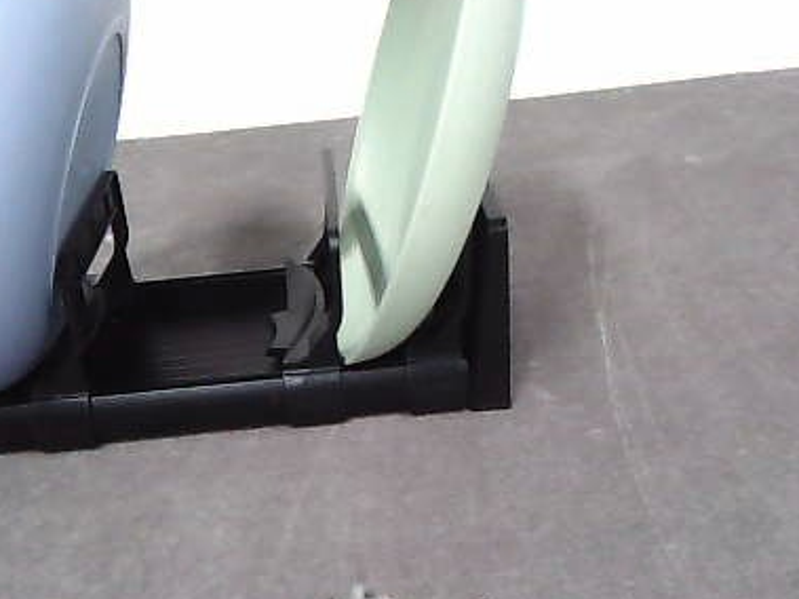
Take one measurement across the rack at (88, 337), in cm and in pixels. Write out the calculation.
Real size ~ 8.6 cm
Endpoints: (77, 223), (99, 443)
Size in pixels = sqrt((99 - 77)**2 + (443 - 223)**2) = 221 px
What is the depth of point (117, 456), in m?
0.38
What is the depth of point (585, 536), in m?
0.31
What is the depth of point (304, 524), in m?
0.33
